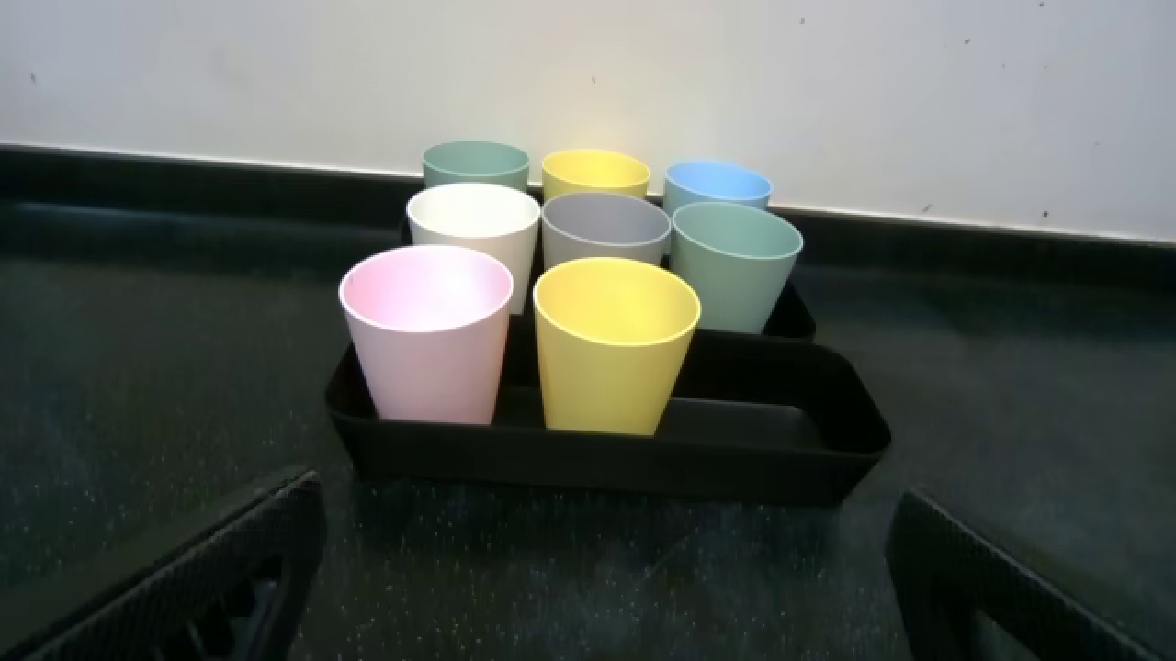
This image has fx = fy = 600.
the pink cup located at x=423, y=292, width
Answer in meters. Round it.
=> Around 0.06 m, I'd say.
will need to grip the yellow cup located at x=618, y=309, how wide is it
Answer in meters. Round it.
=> About 0.06 m, judging by the image.
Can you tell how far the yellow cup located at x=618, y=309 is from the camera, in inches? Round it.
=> 12 in, roughly.
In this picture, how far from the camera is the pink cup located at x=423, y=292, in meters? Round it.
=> Roughly 0.29 m.
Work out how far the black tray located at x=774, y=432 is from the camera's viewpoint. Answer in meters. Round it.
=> The black tray located at x=774, y=432 sits about 0.32 m away.
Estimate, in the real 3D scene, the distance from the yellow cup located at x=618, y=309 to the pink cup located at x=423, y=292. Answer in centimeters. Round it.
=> 10 cm or so.
